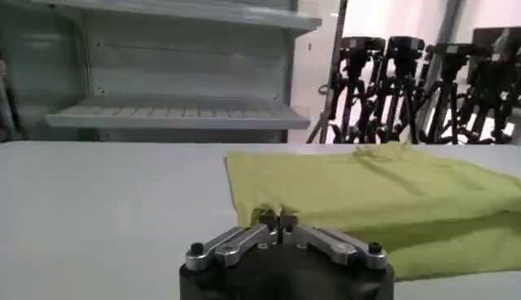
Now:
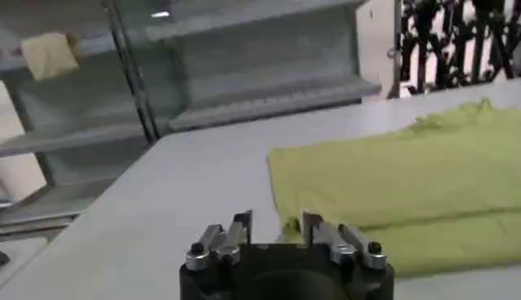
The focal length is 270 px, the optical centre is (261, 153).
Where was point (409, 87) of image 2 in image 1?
[333, 126]
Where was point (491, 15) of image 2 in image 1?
[406, 76]
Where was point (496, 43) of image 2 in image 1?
[407, 102]
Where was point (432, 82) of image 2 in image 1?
[354, 126]
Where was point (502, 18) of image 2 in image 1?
[413, 81]
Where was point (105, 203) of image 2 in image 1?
out of view
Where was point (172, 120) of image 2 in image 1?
[51, 113]
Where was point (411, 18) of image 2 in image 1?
[344, 61]
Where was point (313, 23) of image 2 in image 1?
[250, 39]
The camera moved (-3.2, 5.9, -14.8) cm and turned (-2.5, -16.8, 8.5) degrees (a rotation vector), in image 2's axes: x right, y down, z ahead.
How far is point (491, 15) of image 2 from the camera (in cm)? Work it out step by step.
In image 1: (406, 76)
Lens distortion: small
Corrected for the turn = (406, 76) rotated by (2.5, 16.8, -8.5) degrees = (516, 10)
Shift in x = 516 - 491 = 25 px
Pixels from centre = 516 - 261 = 255 px
Depth = (focal length · move right - pixels from centre · move ahead) / shift = (270 · (-3.2) - 255 · (-14.8)) / 25 = (-864 - (-3774)) / 25 = 2910 / 25 = 116.4 cm
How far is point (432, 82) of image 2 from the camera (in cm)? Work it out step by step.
In image 1: (354, 126)
Lens distortion: small
Corrected for the turn = (354, 126) rotated by (2.5, 16.8, -8.5) degrees = (449, 86)
Shift in x = 449 - 432 = 17 px
Pixels from centre = 449 - 261 = 188 px
Depth = (focal length · move right - pixels from centre · move ahead) / shift = (270 · (-3.2) - 188 · (-14.8)) / 17 = (-864 - (-2782.4)) / 17 = 1918.4 / 17 = 112.8 cm
